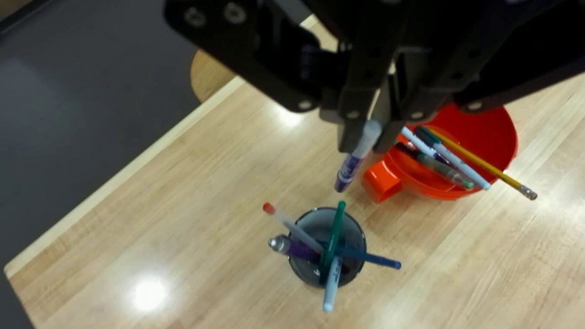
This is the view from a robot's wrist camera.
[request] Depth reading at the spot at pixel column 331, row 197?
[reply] around 39.0 cm
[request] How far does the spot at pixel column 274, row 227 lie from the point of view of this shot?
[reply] around 38.2 cm
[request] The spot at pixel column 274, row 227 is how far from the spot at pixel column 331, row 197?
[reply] around 7.3 cm
